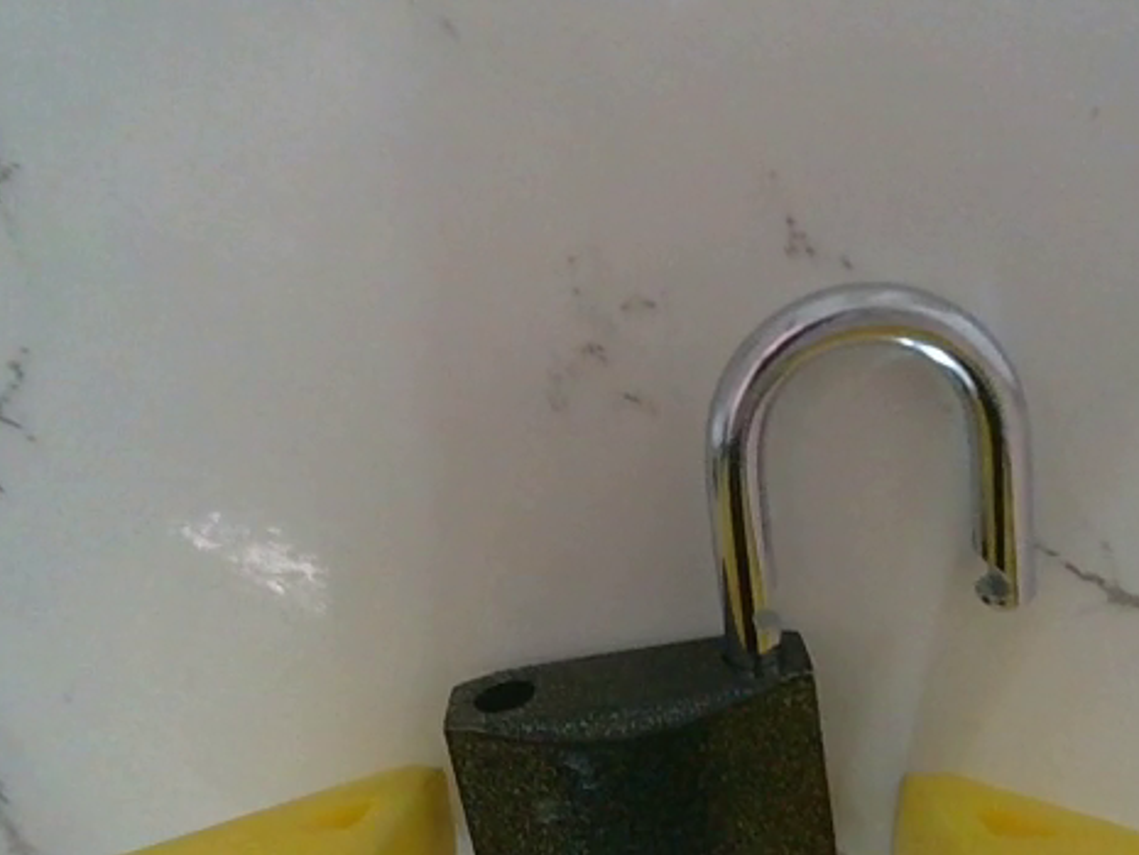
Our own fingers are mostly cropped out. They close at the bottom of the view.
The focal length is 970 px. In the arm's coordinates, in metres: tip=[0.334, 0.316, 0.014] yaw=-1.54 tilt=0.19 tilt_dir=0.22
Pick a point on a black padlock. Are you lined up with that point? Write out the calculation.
Black padlock: at (645, 807)
Where the gripper would land: (674, 818)
Error right in the picture: about -0.002 m
Error up in the picture: about 0.008 m
Picture right, in the arm's axes = (cos(yaw), sin(yaw)) = (cos(-1.54), sin(-1.54)) = (0.031, -1.000)
Picture up, in the arm's axes = (-sin(yaw), cos(yaw)) = (1.000, 0.031)
Move = error right * picture right + error up * picture up = -0.002 * (0.031, -1.000) + 0.008 * (1.000, 0.031) = (0.008, 0.002) m
Target = tip + move = (0.334, 0.316) + (0.008, 0.002) = (0.342, 0.318) m
Length of the move = sqrt(0.008^2 + 0.002^2) = 0.008 m
Lined up (within 0.02 m)? 0.008 < 0.02, so yes
